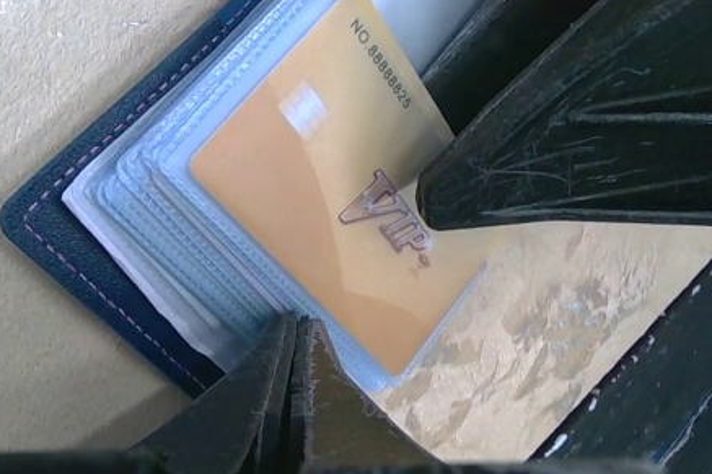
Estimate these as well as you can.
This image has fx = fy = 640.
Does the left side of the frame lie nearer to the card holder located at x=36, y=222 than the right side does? yes
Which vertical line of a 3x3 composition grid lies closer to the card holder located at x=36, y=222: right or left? left
